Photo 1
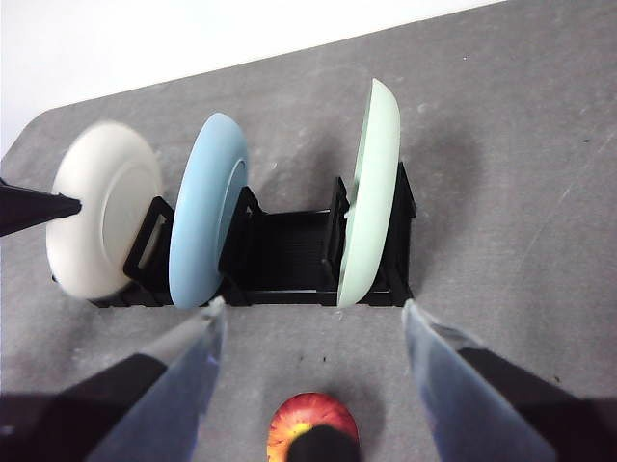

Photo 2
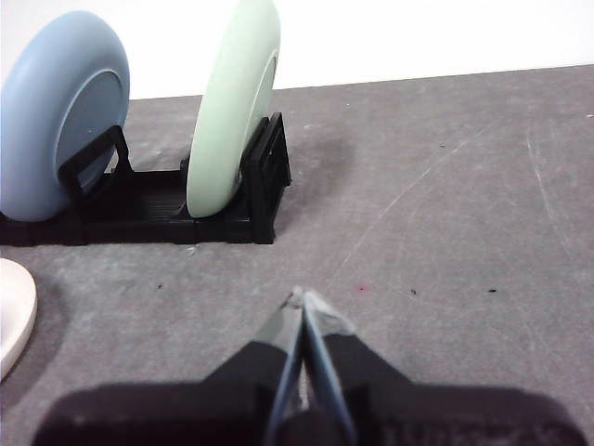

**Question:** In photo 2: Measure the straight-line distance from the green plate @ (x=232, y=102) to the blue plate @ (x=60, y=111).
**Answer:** 14.9 cm

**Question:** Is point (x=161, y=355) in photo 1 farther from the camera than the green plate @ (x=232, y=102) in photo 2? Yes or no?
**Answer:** no

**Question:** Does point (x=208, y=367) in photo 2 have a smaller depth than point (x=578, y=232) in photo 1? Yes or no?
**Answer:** yes

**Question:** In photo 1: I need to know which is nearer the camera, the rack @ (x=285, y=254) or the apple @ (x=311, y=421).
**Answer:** the apple

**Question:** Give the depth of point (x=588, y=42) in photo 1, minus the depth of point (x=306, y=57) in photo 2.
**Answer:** -20.3 cm

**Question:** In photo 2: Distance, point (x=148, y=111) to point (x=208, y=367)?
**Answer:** 57.3 cm

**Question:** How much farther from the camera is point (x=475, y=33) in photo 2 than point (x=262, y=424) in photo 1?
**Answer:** 26.5 cm

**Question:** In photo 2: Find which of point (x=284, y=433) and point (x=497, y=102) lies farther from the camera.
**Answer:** point (x=497, y=102)

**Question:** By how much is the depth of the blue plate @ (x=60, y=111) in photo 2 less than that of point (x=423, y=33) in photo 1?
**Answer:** 31.6 cm

